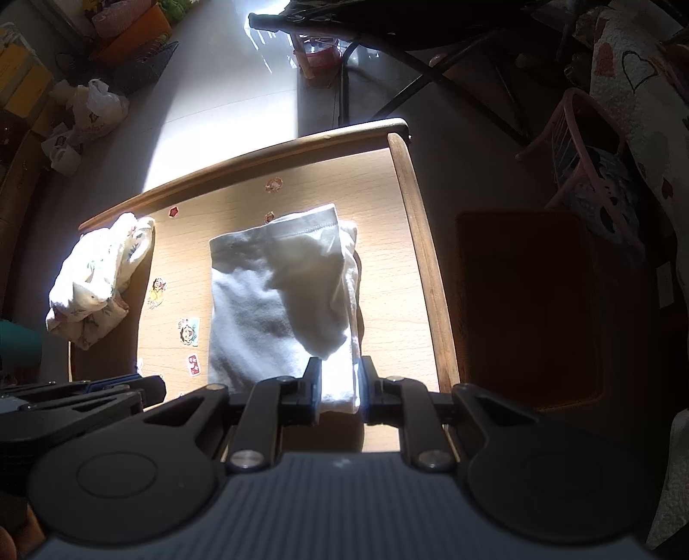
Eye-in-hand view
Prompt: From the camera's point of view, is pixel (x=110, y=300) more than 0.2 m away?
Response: Yes

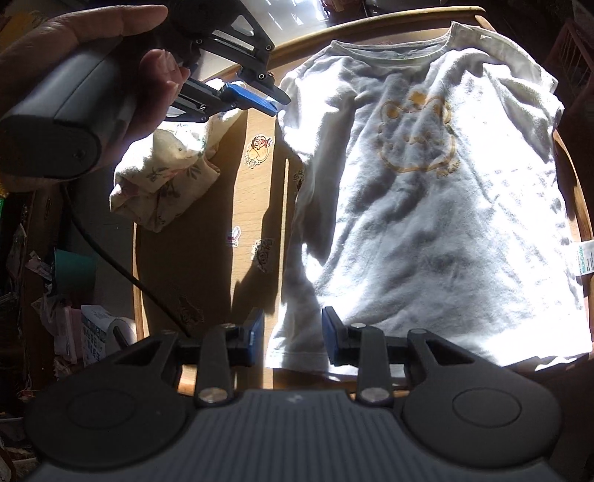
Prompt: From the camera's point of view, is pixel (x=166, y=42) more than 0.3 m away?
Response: No

